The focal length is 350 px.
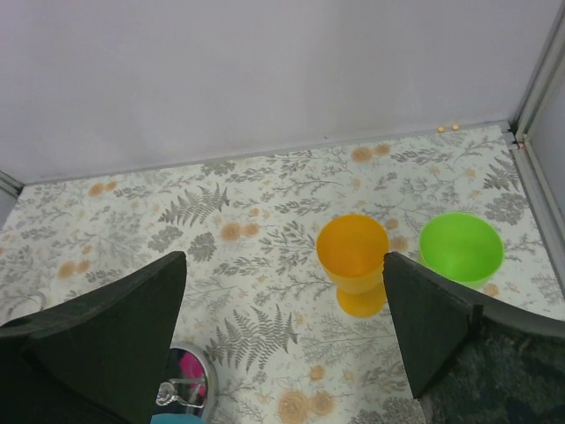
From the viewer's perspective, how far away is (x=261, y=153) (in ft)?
2.42

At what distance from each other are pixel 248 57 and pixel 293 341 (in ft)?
1.49

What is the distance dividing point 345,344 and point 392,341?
66mm

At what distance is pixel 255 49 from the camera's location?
0.55m

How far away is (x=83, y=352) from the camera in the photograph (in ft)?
0.24

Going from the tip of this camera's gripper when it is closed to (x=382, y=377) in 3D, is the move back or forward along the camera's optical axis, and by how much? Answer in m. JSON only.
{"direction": "forward", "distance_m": 0.317}

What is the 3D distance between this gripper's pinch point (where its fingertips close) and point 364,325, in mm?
402

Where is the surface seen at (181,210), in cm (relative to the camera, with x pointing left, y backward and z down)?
(21.4, -71.1, -1.1)

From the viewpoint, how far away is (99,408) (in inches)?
3.21

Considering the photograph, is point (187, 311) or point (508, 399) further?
point (187, 311)

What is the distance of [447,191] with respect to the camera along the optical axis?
1.926 ft

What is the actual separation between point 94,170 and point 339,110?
23.67 inches

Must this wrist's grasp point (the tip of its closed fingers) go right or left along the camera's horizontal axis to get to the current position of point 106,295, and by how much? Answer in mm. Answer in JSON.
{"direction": "left", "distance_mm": 49}

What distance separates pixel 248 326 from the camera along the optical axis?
1.801 feet

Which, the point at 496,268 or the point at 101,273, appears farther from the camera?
the point at 101,273

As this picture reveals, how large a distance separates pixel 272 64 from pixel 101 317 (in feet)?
1.84

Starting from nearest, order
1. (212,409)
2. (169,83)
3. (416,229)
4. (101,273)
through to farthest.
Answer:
(212,409), (416,229), (169,83), (101,273)

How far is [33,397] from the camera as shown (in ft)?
0.21

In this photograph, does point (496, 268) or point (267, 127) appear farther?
point (267, 127)

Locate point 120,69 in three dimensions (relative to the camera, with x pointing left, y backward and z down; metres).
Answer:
(0.286, -0.592, -0.254)

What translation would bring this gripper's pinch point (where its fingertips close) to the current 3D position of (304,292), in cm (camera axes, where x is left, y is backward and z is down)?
(-3.0, -40.7, 10.5)

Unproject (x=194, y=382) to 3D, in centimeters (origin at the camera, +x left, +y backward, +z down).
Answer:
(13.5, -50.8, 24.6)

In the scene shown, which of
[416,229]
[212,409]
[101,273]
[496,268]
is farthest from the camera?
[101,273]

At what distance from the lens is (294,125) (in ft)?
2.25

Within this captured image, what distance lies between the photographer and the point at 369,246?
43.1 cm

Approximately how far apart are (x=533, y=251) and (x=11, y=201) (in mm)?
1162

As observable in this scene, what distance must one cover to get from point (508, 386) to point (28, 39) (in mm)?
739
